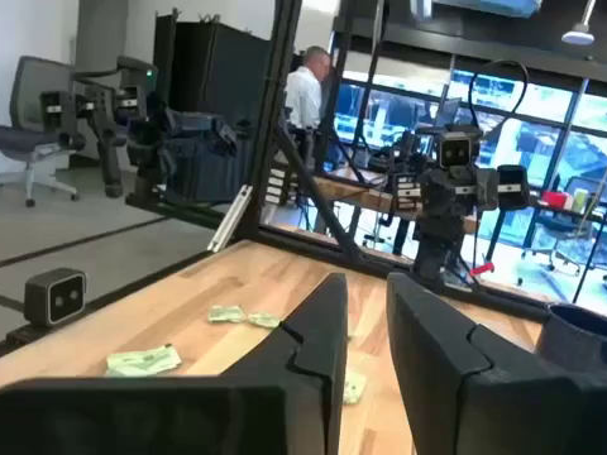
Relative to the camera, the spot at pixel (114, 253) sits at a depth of 112.0in.
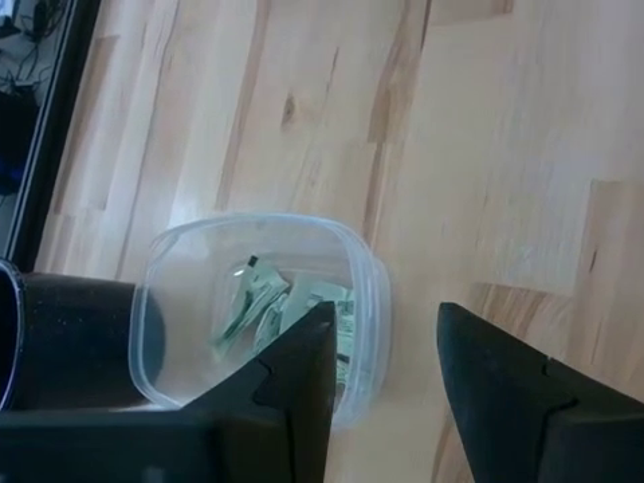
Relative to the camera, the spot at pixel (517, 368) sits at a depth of 2.7in.
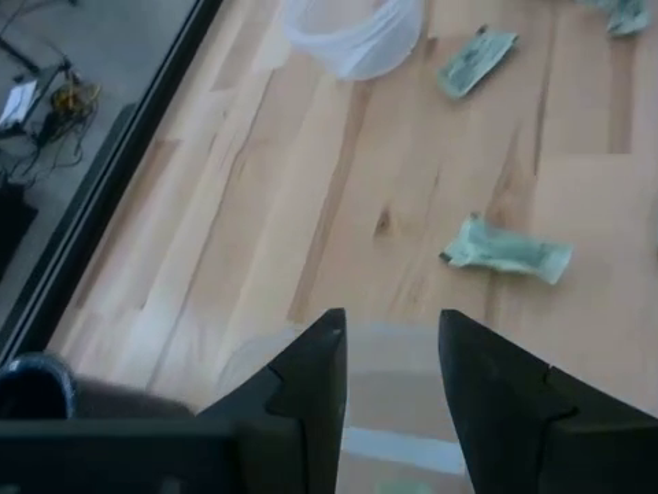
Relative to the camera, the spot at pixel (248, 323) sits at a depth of 11.1in.
